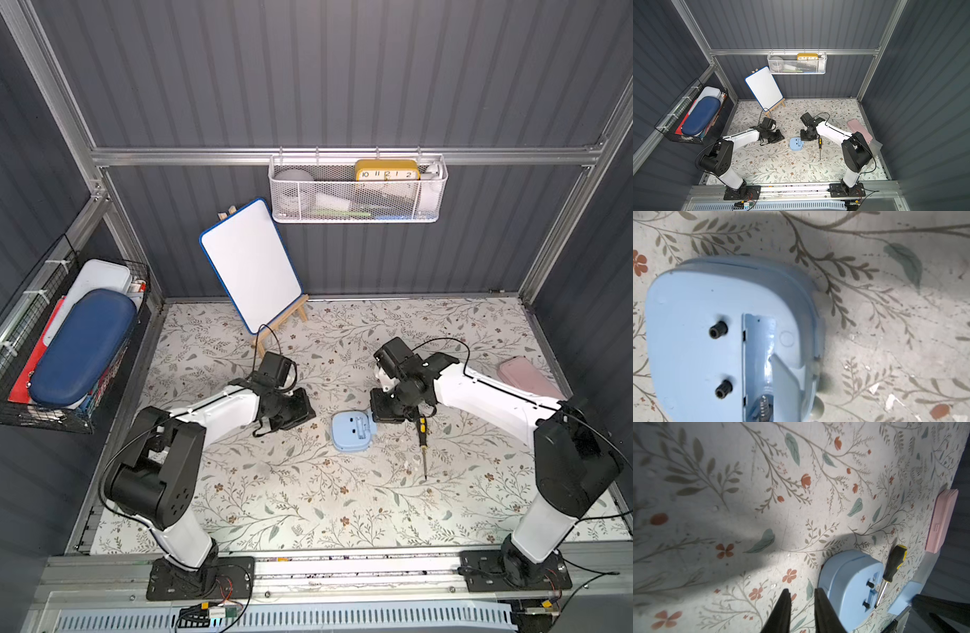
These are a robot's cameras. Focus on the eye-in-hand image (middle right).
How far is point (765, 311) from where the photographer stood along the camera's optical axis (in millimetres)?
129

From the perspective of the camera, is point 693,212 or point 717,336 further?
point 693,212

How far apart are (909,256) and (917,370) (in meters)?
0.06

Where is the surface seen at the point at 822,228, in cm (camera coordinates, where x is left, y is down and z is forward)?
(-1.1, -4.4, 14.9)

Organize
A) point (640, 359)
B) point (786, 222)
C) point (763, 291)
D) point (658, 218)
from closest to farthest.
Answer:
1. point (763, 291)
2. point (786, 222)
3. point (658, 218)
4. point (640, 359)

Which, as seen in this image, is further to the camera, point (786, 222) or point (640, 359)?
point (640, 359)

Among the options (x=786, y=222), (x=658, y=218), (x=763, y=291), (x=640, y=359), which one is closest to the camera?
(x=763, y=291)

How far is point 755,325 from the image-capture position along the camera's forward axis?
0.14 metres

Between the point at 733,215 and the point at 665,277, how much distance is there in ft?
0.17

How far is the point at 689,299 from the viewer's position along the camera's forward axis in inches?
5.57

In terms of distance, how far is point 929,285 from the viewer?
5.55 inches

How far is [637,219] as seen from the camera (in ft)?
0.61

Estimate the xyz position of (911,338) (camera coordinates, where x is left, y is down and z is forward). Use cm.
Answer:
(-5.9, 1.0, 15.3)

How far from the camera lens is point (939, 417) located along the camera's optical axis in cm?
16.1

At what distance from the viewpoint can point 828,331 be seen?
0.17 m

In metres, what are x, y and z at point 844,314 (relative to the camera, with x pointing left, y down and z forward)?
(-0.024, -0.002, 0.160)

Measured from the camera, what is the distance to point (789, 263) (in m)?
0.16

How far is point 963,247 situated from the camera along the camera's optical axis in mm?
131

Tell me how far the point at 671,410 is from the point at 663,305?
60 mm

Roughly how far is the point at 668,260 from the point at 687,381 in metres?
0.08

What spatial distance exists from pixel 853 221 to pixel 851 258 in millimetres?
18

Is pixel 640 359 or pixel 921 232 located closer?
pixel 921 232
